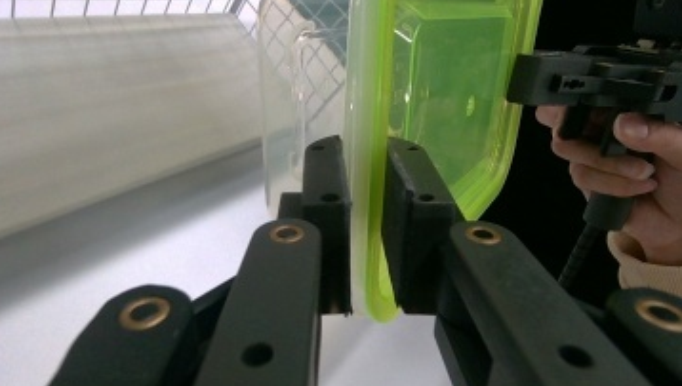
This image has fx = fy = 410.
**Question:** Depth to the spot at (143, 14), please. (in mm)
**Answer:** 375

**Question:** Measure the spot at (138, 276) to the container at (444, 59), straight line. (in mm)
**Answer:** 229

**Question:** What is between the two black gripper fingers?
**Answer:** The rims of a clear plastic piece and a bright green plastic piece are between the gripper fingers.

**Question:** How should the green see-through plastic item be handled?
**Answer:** Grip it gently by its rim so the thin plastic doesn't bend or crack.

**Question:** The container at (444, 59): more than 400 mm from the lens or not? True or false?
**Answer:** False

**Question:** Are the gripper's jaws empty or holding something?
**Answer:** Holding something

